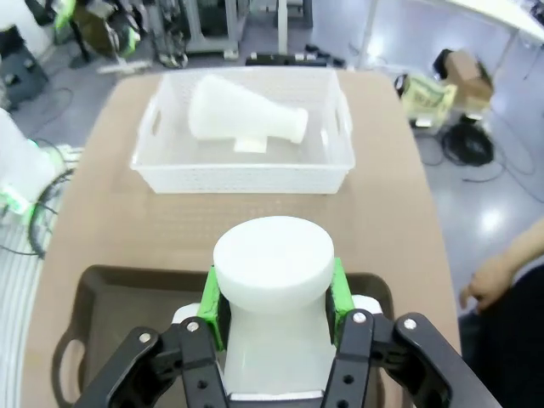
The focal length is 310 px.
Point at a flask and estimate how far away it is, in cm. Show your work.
Location: (244, 119)
Edge pixels: (190, 102), (303, 138)
Apparent size = √((303 - 190)² + (138 - 102)²) = 119 px
Real size ≈ 17.1 cm
Depth = focal length × real size / apparent size = 310 × 17.1 / 119 = 44.5 cm
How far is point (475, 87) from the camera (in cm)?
144.3
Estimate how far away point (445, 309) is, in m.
0.335
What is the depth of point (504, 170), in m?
1.545
